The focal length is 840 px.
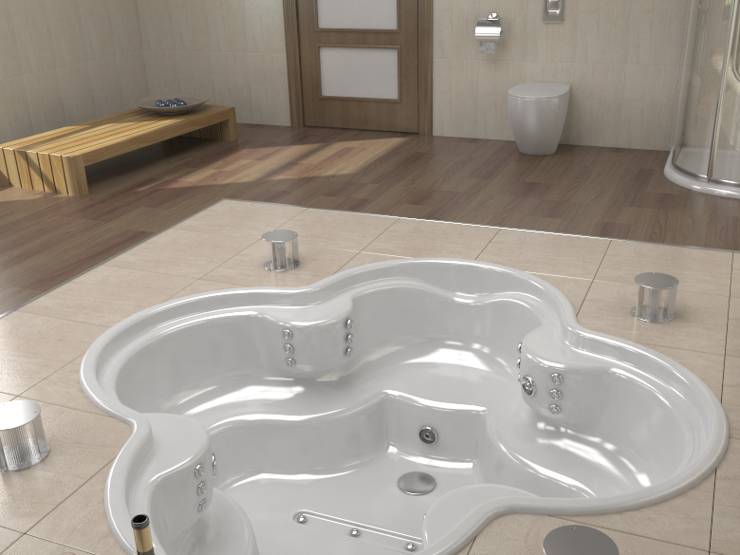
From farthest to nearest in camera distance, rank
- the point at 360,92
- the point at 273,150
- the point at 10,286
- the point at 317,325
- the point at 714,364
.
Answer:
the point at 360,92 → the point at 273,150 → the point at 10,286 → the point at 317,325 → the point at 714,364

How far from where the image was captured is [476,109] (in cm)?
551

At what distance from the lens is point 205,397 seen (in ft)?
10.7

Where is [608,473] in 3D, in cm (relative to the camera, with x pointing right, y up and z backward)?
(79, -65, -276)

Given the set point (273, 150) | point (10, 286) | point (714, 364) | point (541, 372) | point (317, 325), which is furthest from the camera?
point (273, 150)

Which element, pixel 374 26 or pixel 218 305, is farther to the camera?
pixel 374 26

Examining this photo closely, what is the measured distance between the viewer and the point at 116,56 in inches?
240

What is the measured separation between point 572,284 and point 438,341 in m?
0.62

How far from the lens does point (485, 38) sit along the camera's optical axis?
17.0 feet

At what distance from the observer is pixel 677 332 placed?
2860mm

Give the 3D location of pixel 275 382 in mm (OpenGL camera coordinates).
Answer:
(-373, -416, -3310)

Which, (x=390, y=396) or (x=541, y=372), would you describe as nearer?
(x=541, y=372)

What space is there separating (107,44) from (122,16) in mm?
266

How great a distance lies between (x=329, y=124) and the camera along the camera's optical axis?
598 cm

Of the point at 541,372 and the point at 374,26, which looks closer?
the point at 541,372

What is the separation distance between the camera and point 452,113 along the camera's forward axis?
559cm

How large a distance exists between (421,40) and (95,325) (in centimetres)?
326

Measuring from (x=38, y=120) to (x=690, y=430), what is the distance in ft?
15.0

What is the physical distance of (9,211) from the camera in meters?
4.38

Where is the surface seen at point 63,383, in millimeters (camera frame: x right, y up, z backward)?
(-969, -336, -2650)

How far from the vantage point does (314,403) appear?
10.7 feet

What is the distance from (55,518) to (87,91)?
14.5 feet

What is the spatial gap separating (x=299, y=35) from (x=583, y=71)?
1946 mm
